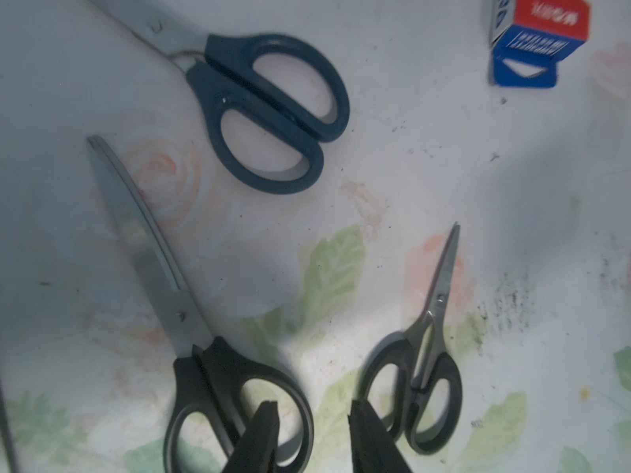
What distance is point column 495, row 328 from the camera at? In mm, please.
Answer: 150 mm
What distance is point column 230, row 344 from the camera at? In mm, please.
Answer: 121 mm
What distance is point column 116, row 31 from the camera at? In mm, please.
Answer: 113 mm
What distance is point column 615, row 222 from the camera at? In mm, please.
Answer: 168 mm
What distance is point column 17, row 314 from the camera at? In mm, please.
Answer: 105 mm
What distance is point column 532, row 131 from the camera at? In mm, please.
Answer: 155 mm
